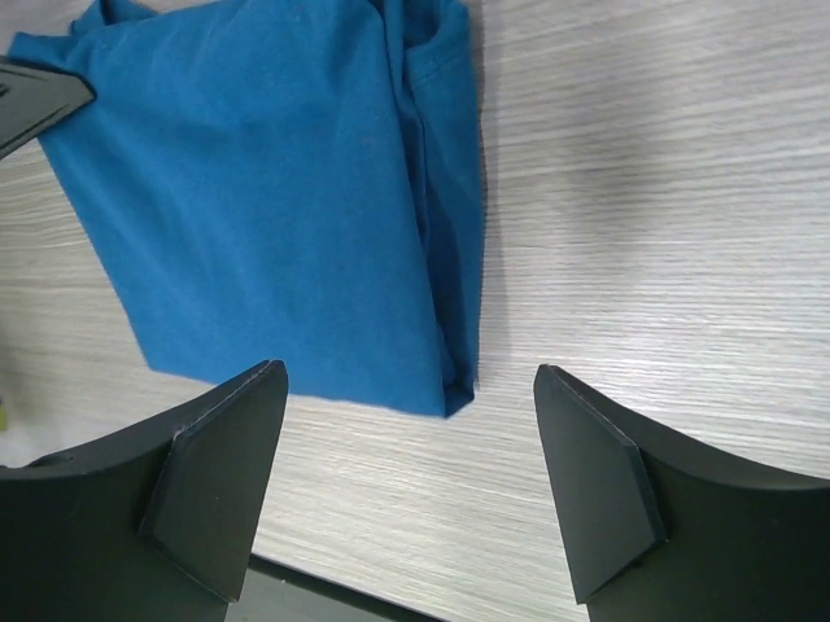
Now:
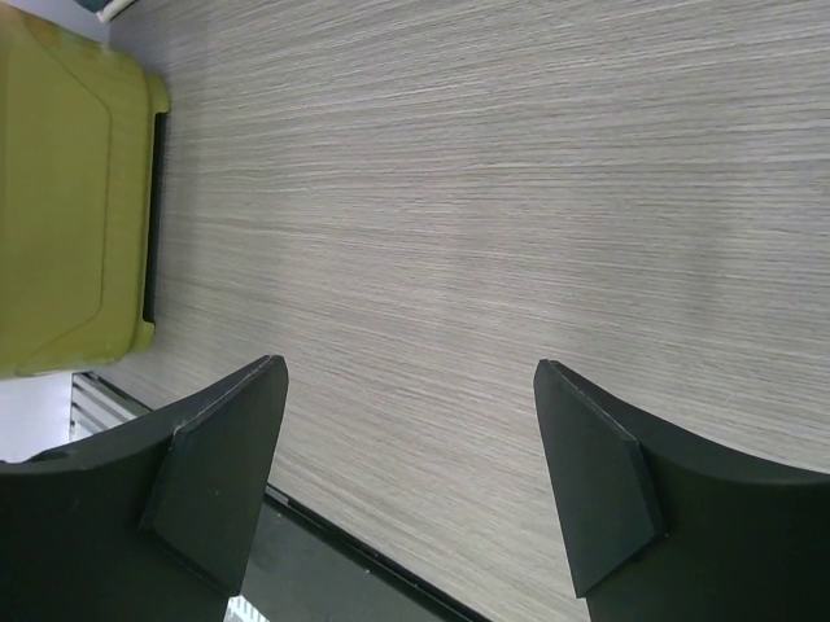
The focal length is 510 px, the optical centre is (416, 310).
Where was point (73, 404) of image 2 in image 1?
out of view
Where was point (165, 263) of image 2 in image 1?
out of view
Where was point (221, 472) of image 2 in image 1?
on the gripper
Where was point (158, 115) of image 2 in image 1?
out of view
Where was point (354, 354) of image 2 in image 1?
hidden
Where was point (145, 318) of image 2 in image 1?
out of view
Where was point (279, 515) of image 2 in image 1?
hidden
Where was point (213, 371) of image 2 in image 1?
[75, 433]
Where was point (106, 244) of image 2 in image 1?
out of view
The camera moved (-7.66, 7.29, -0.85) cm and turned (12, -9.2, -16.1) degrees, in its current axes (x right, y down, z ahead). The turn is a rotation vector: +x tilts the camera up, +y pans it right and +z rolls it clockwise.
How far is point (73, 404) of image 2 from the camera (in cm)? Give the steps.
Same point in image 1: out of view, so can't triangulate
Depth by eye ≈ 74.5 cm
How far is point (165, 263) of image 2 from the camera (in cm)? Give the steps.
Same point in image 1: out of view, so can't triangulate
Depth by eye ≈ 56.4 cm
